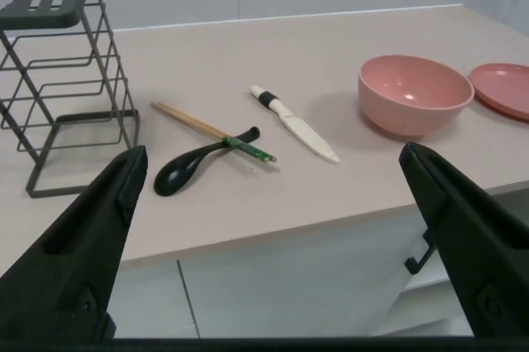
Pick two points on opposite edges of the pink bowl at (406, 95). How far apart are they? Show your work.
Actual span ~ 13.9 cm
Endpoints: (359, 90), (467, 102)
Span in pixels = sqrt((467 - 359)**2 + (102 - 90)**2) = 109 px
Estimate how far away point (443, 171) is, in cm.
10.6
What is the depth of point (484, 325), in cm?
8.4
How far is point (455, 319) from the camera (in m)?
1.025
